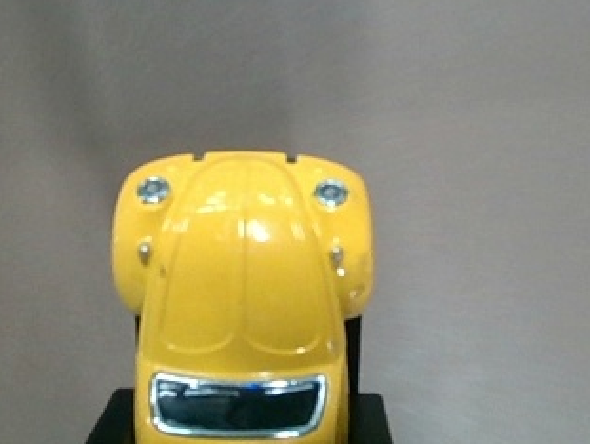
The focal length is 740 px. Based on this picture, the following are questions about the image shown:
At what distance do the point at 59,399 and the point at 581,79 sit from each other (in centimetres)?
18.8

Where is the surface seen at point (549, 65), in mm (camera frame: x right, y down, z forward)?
(74, -46, 213)

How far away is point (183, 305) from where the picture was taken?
0.418 feet

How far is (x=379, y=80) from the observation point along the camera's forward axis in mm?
214

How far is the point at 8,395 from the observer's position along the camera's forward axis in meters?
0.24

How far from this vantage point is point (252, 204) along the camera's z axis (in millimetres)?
129

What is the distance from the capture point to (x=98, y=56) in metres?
0.21

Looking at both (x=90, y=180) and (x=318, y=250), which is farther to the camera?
(x=90, y=180)

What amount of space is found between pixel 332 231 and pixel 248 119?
9.1 cm

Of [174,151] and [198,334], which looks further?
[174,151]

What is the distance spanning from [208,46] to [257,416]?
0.393 feet

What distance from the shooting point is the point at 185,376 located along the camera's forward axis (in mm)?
128

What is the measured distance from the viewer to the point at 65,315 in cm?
23.0

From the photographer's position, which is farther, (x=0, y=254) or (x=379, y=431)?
(x=0, y=254)

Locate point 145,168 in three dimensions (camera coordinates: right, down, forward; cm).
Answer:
(-2.9, -1.0, 14.2)

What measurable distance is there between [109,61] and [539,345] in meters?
0.16

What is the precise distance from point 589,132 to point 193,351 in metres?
0.15

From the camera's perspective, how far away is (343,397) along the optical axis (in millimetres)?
135

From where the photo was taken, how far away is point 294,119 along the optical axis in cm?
21.6

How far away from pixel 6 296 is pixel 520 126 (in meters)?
0.16

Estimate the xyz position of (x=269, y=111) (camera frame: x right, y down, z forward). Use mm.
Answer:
(-8, -33, 216)
